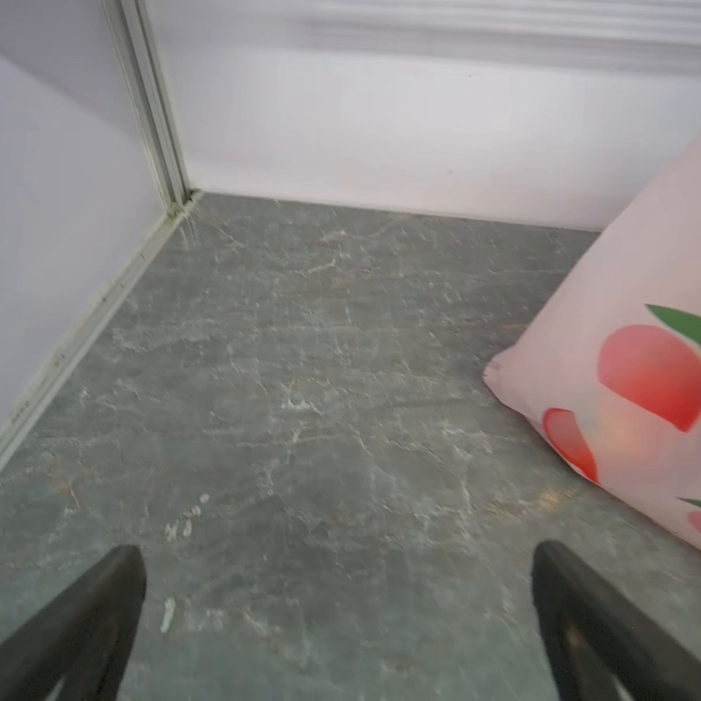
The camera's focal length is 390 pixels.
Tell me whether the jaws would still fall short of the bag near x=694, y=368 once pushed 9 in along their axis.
no

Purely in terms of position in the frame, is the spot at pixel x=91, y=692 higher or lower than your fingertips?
lower

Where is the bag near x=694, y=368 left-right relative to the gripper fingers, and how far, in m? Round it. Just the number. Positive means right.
0.18

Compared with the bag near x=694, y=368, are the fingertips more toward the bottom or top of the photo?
bottom

